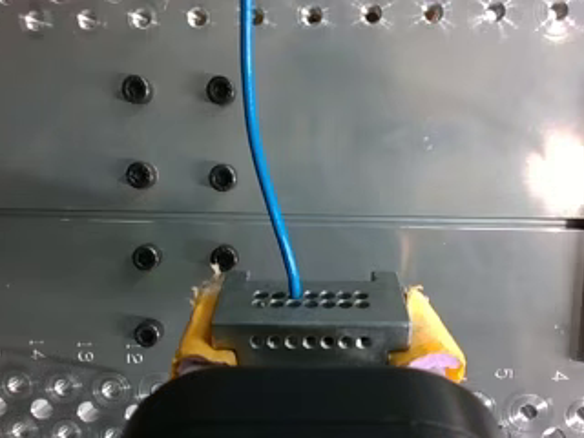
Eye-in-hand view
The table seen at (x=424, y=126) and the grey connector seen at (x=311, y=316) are 10.0 cm apart.
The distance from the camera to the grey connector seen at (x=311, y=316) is 11.7 cm.
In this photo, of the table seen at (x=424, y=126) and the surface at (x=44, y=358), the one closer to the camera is the table seen at (x=424, y=126).
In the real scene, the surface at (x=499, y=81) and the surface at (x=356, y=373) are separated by 13.7 cm, point to point.
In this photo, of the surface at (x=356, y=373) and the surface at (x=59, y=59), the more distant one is the surface at (x=59, y=59).
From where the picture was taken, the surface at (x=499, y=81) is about 18.5 cm away.
